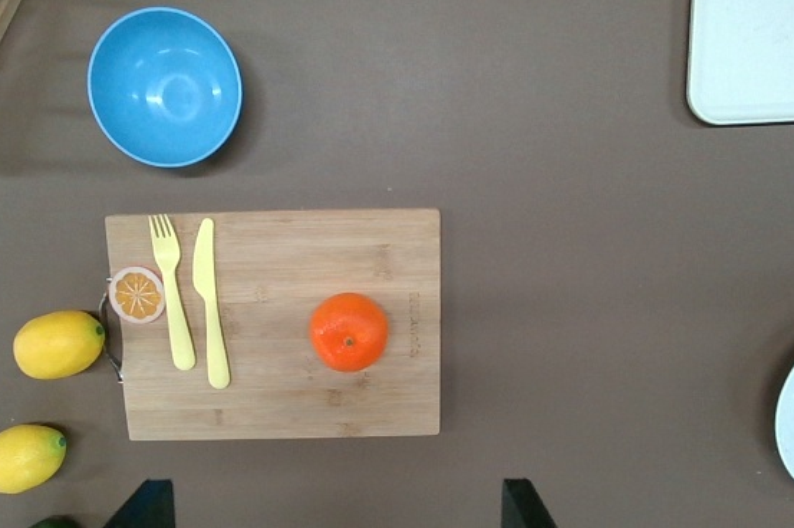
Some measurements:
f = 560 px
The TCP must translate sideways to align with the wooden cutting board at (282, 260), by 83 millimeters to the left.
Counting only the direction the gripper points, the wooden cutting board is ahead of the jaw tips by 396 millimeters.
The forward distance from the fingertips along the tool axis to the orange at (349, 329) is 345 millimeters.
